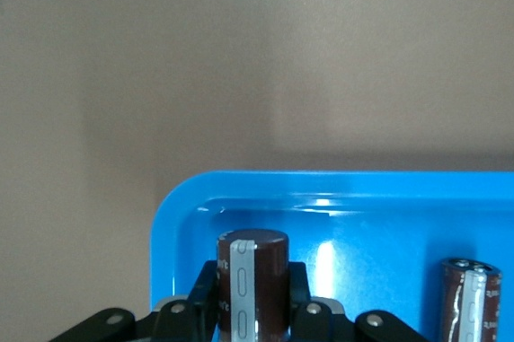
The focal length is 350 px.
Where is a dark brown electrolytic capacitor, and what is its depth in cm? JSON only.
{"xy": [252, 255], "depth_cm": 12.7}
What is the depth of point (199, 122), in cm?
20.0
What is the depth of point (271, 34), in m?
0.200
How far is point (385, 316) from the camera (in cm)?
11.0
